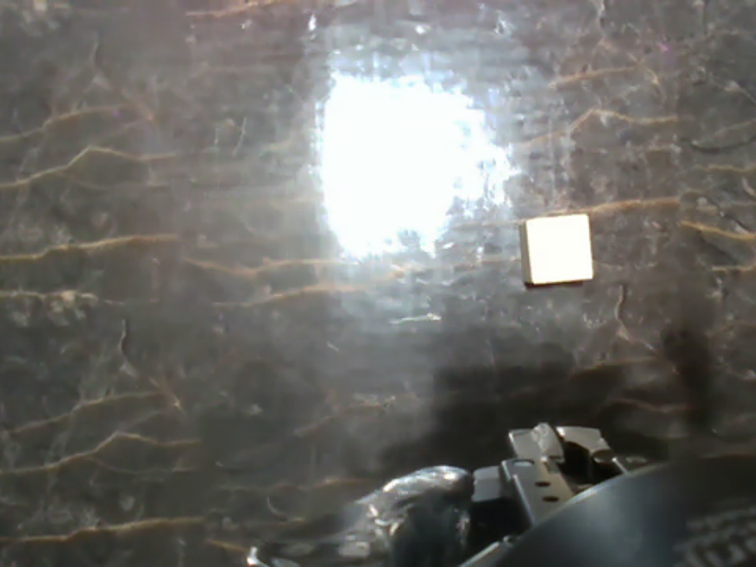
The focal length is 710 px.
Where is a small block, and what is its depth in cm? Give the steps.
Location: (555, 237)
Endpoints: (522, 253), (590, 246)
Size in pixels = √((590 - 522)² + (253 - 246)²) = 68 px
True size ≈ 3.2 cm
Depth = focal length × true size / size in pixels = 710 × 3.2 / 68 = 33.4 cm
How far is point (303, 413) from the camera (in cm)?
37.1
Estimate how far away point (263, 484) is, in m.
0.37
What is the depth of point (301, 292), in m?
0.37
